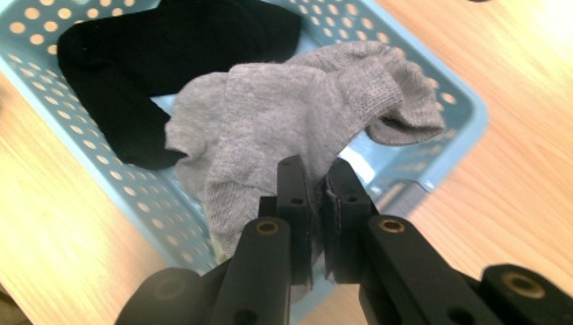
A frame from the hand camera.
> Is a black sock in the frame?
Yes.
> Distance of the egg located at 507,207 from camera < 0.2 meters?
I can't answer that: there isn't an egg in the photo.
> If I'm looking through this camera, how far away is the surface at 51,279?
Looks like 0.270 meters.
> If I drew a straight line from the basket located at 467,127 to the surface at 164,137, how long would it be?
Just about 0.231 meters.
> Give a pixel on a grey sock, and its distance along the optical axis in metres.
310,127, 0.110 meters
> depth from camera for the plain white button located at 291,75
No plain white button in view, so I can't say.
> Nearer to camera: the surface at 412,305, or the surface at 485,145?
The surface at 412,305 is nearer.
